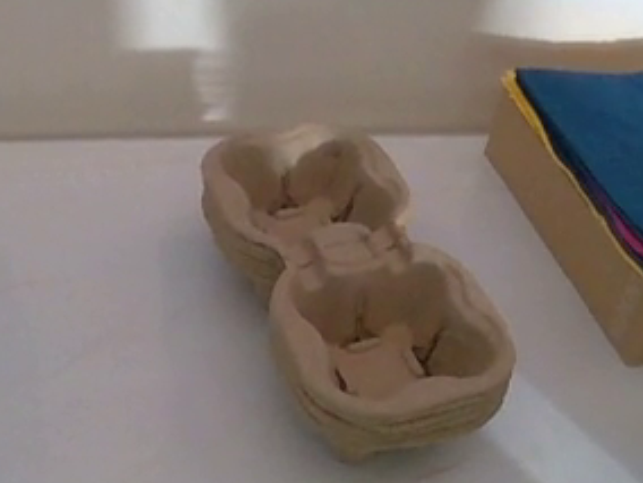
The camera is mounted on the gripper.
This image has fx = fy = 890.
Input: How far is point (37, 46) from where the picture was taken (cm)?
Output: 59
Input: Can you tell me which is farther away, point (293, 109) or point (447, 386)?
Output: point (293, 109)
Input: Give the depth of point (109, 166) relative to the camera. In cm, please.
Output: 60
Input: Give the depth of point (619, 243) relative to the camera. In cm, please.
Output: 49
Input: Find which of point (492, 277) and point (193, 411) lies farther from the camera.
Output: point (492, 277)
